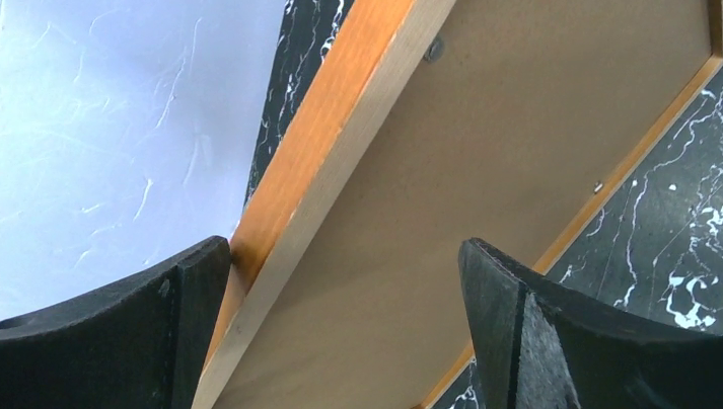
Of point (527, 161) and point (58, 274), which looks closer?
point (527, 161)

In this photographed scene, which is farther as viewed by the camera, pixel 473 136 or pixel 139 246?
pixel 139 246

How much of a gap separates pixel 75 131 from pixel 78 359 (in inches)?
21.80

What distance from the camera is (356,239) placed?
0.584ft

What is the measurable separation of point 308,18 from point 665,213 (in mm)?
506

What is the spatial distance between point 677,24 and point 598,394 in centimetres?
27.0

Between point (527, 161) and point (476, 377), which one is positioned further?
point (476, 377)

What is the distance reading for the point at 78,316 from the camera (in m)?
0.079

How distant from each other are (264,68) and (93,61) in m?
0.234

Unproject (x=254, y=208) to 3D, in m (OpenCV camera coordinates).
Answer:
(-0.037, 0.001, 0.150)

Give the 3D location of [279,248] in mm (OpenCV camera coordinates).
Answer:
(-26, 14, 138)

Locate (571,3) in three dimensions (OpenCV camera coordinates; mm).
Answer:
(83, -80, 171)

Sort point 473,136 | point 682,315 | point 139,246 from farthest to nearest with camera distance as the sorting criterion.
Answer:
point 139,246 → point 682,315 → point 473,136

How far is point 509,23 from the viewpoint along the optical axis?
6.06 inches

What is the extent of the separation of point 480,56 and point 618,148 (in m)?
0.232

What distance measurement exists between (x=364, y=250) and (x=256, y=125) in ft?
1.789

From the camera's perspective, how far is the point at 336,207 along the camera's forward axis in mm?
155

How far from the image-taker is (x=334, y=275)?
0.185 metres

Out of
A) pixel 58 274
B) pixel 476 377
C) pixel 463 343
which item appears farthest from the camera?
pixel 58 274

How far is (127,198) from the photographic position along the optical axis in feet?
1.931

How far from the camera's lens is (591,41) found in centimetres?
19.9

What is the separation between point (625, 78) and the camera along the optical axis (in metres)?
0.252

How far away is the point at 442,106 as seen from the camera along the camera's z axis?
160 millimetres
